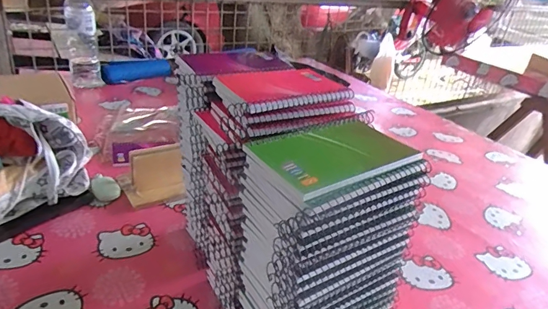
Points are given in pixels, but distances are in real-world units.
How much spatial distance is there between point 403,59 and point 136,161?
169.9 centimetres

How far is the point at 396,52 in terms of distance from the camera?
2.012 meters

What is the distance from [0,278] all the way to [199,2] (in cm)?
115.9

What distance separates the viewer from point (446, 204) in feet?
2.731

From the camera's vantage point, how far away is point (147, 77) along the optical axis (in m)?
1.285

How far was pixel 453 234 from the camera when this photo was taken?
741 millimetres

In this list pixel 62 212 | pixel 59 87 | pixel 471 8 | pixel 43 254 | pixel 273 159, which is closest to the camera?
pixel 273 159

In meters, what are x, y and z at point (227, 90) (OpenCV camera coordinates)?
(-0.052, -0.071, 0.459)

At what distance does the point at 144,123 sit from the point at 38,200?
0.388 m

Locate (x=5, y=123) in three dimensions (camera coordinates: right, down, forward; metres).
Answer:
(-0.410, -0.047, 0.635)

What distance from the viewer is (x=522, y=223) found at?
0.799m

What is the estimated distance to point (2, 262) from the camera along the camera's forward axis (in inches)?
22.33

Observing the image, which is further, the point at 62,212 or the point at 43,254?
the point at 62,212

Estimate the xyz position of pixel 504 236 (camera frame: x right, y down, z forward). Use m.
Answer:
(0.418, 0.149, 0.752)

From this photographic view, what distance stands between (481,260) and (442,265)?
3.06 inches

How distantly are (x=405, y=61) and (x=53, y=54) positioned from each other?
157.4 centimetres

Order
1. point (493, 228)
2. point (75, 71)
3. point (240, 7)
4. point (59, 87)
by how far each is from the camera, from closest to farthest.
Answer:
point (493, 228) → point (59, 87) → point (75, 71) → point (240, 7)

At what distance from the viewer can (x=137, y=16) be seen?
4.684ft

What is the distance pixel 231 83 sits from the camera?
0.471 meters

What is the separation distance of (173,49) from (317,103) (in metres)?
1.517

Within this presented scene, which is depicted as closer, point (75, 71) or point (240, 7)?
point (75, 71)

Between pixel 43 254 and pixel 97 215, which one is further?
pixel 97 215

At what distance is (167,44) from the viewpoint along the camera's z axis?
5.817 feet
